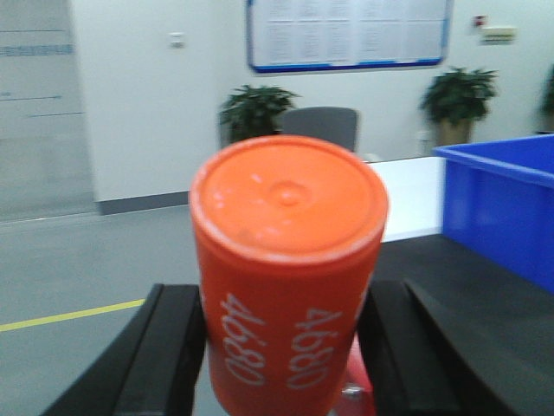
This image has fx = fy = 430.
Pixel (432,249) further away than pixel (155,314)? Write 1 for yes and 0 for no.
1
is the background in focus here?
No, the background is noticeably blurry.
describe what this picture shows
An orange-red object with white numbers sits between dark gripper fingers, with a blue bin, potted plants, a grey chair back and a wall-mounted board in a bright indoor space behind it.
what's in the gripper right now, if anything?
It looks to be holding an orange-red, rounded plastic-looking object with white digits printed on it.
Which of pixel (545,354) or pixel (220,203) is the shorter distance from the camera?
pixel (220,203)
Is the blue bin at (511,199) at less than 2 m from the camera? Write 1 for yes and 0 for no.
1
